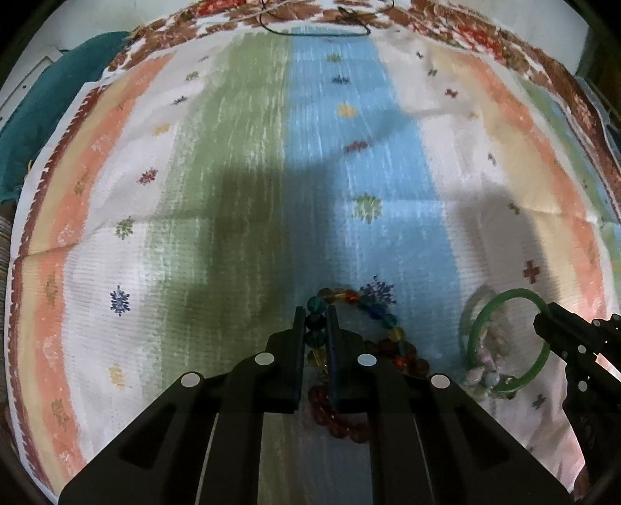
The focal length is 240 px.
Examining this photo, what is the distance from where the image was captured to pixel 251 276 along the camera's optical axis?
0.473 ft

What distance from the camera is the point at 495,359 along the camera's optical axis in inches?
4.79

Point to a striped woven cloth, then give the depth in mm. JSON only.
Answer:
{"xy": [241, 163], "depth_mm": 172}

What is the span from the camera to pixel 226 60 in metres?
0.23

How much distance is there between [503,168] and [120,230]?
0.36 meters

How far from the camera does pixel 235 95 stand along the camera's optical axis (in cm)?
20.2

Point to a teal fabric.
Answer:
(47, 97)

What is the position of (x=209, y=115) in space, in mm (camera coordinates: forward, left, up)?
(192, 105, 141)

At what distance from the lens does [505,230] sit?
15.1cm

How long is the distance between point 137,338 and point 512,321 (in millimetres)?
272

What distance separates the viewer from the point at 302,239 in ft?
0.50

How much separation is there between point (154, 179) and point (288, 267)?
0.15 m

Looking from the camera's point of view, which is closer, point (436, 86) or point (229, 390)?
point (229, 390)

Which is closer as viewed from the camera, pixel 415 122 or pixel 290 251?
pixel 290 251

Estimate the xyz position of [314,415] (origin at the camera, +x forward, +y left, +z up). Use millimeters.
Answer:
(116, 0, -92)

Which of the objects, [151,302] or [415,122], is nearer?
[151,302]

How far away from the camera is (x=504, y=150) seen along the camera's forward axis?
183 mm

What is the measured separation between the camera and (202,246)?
14.9 cm

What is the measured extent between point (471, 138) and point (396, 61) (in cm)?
16.6

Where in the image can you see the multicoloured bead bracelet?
(373,307)
